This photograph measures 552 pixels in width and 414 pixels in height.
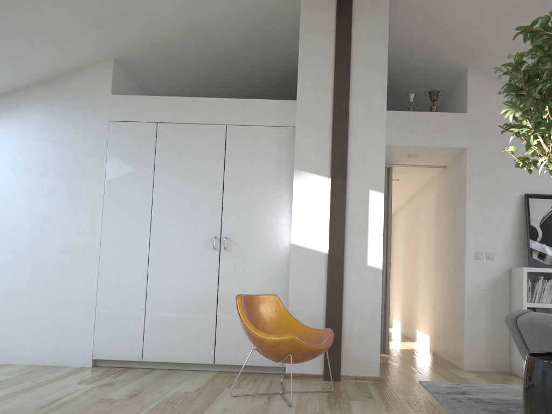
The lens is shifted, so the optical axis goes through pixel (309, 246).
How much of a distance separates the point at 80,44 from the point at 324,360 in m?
3.43

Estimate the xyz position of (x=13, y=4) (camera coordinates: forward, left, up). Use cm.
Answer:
(344, 213, 175)

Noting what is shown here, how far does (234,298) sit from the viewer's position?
428cm

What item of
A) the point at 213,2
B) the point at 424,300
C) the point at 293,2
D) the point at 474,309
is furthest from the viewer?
the point at 424,300

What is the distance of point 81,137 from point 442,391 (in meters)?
3.88

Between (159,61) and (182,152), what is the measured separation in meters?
1.11

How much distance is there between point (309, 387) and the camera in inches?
149

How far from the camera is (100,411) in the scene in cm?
290

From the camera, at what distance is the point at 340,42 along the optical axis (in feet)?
14.0

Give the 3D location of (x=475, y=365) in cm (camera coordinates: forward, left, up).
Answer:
(484, -168, -120)

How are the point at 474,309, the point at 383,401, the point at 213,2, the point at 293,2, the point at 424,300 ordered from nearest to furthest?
the point at 383,401 → the point at 213,2 → the point at 293,2 → the point at 474,309 → the point at 424,300

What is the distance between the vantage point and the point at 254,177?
4.36 m

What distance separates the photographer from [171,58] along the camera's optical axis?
4807 mm

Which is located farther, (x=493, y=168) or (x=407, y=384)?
(x=493, y=168)

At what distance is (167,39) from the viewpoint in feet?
14.7

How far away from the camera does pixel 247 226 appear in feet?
14.2

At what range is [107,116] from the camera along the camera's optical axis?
174 inches

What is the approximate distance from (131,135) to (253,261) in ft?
5.34

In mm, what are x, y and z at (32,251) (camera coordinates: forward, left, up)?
(4337, 2511, -43)

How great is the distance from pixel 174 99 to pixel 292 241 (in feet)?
5.72

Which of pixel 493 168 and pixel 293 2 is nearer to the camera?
pixel 293 2

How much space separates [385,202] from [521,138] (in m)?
3.56

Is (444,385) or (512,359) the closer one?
(444,385)
